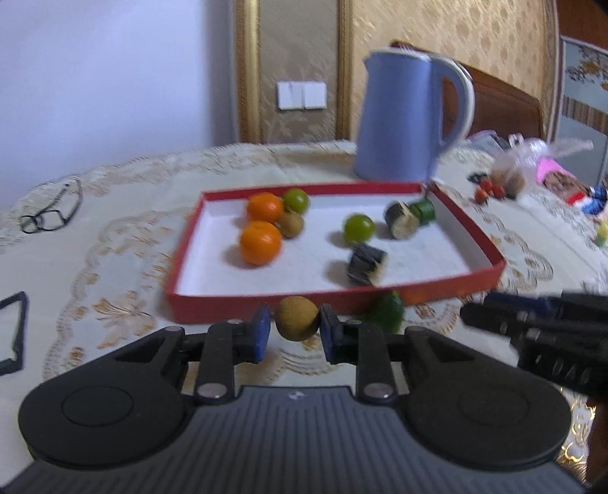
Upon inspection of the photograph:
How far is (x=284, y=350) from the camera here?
0.199 metres

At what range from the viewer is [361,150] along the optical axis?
0.466 meters

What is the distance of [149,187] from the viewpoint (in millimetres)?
445

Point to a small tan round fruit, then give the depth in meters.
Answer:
(297, 317), 0.132 meters

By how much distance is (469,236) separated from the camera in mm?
293

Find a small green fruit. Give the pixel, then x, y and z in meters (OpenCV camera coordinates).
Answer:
(387, 313), at (0.067, 0.053, 0.195)

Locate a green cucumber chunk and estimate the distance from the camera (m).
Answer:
(425,210), 0.324 m

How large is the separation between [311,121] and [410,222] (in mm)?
729

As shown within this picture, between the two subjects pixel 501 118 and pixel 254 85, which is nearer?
pixel 254 85

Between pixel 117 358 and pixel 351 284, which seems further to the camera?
pixel 351 284

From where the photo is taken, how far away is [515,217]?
1.226ft

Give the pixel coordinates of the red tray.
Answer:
[265,298]

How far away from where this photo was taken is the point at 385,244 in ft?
1.011

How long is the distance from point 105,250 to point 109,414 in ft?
1.040

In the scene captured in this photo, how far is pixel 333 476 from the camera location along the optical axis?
0.120 feet

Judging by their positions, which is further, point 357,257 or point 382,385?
point 357,257

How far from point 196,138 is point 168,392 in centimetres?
95.5

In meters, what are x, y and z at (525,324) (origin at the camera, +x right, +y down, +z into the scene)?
(0.118, 0.044, 0.105)

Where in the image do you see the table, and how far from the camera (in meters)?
(113,247), 0.300 meters

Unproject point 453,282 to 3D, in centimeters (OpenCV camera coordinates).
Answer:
(13.8, 3.7, 21.8)

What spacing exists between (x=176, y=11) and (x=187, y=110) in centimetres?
36.0

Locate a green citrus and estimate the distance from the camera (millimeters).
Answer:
[296,200], 338 millimeters

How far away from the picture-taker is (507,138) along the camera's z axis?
1316mm
